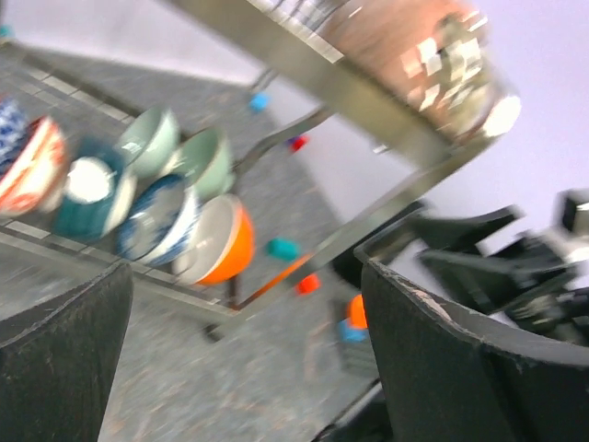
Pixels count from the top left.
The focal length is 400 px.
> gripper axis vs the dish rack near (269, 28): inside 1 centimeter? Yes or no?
no
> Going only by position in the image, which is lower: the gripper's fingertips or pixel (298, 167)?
the gripper's fingertips
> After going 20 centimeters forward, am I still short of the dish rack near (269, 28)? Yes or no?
no
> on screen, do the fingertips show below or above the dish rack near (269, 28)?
below
